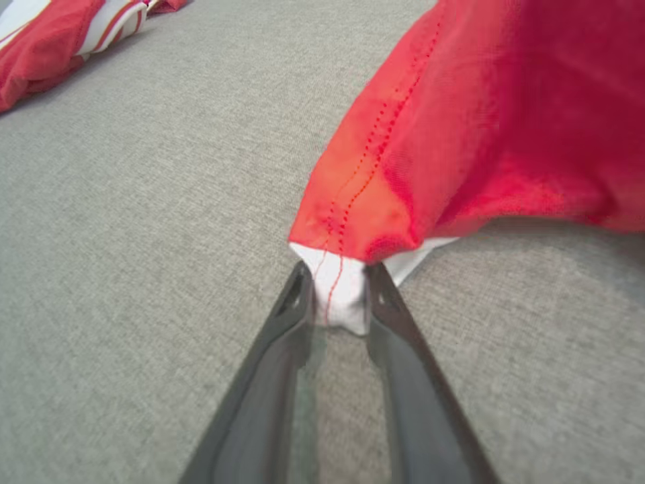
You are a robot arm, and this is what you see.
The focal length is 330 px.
(1) When you look at this picture and think about how far things are from the camera, which would you say is nearer, the spot at pixel <104, 376> or the spot at pixel <485, 94>?
Solution: Of the spot at pixel <104, 376> and the spot at pixel <485, 94>, the lower depth value goes to the spot at pixel <485, 94>.
(2) What is the distance between the camera and the spot at pixel <474, 175>?
Solution: From where the picture was taken, the spot at pixel <474, 175> is about 8.3 cm away.
(3) Depth comparison between the spot at pixel <85, 453> and the spot at pixel <345, 85>: which is farther?
Solution: Comparing how far the spot at pixel <85, 453> and the spot at pixel <345, 85> are from the camera, the farther is the spot at pixel <345, 85>.
(4) What is the distance between the camera and the spot at pixel <136, 462>?
Solution: The camera is separated from the spot at pixel <136, 462> by 9.2 cm.
(5) Looking at this photo, what's the depth of the spot at pixel <577, 284>?
Solution: The spot at pixel <577, 284> appears at a camera distance of 8.8 cm.
(6) Measure the straight-line distance from the spot at pixel <85, 453> to the spot at pixel <136, 462>.
Solution: Measured in 3D, the distance from the spot at pixel <85, 453> to the spot at pixel <136, 462> is 2.0 cm.
(7) Could you tell me how far apart the spot at pixel <474, 175> and the spot at pixel <485, 94> really are?
Solution: The segment joining the spot at pixel <474, 175> and the spot at pixel <485, 94> has a length of 2.0 cm.
